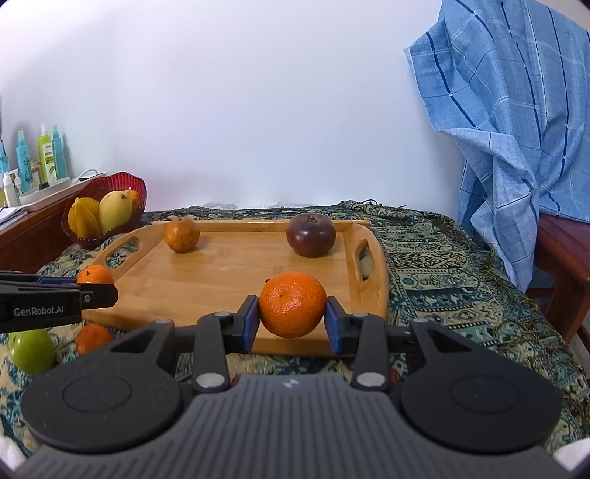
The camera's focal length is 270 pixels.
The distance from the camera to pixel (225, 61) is 548 mm.
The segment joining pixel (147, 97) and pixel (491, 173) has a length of 886 mm.
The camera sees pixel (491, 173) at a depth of 507 mm.
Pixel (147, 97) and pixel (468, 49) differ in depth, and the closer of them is pixel (468, 49).
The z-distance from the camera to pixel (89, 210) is 417 mm.
